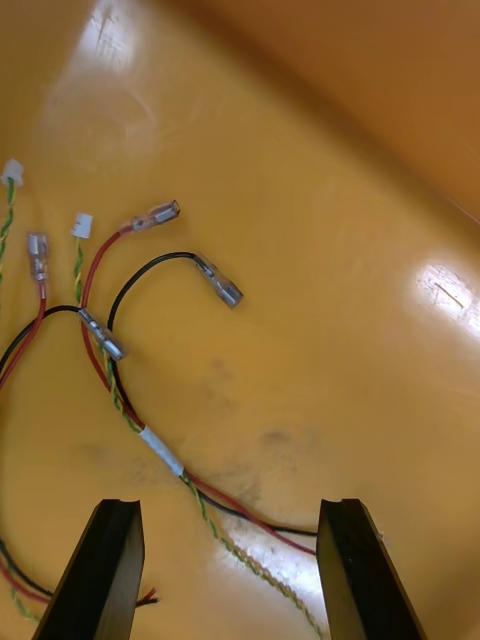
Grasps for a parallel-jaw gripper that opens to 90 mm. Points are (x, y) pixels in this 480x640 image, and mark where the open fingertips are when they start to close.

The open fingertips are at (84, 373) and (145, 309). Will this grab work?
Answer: Yes

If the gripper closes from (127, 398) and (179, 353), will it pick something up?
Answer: No

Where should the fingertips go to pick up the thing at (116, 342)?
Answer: [[82, 359], [130, 309]]

